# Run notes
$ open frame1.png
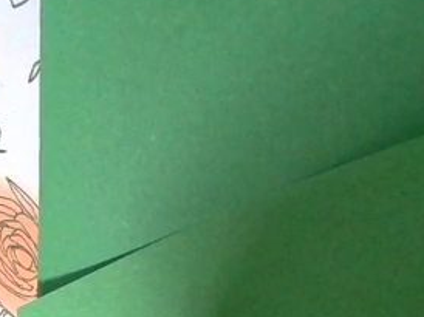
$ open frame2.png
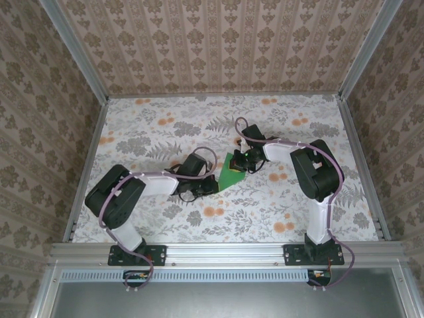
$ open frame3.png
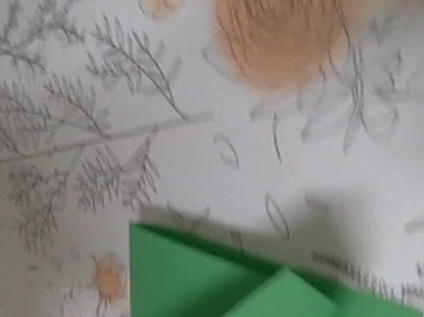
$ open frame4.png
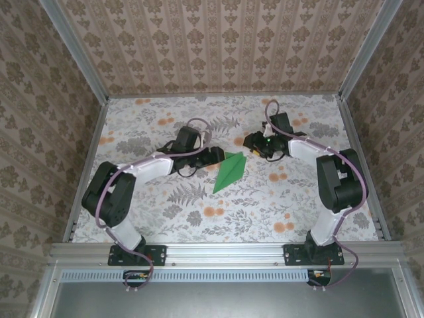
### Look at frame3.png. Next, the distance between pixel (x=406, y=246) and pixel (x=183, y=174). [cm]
Approximately 7.4 centimeters.

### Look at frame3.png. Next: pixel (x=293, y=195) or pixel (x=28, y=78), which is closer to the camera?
That would be pixel (x=293, y=195).

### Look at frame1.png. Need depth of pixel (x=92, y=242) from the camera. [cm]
Close to 9.0 centimeters.

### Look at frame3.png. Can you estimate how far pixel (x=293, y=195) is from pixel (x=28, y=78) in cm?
I'd say 13.1 centimeters.

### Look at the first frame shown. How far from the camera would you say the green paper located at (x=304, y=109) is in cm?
Maybe 6.6 centimeters.

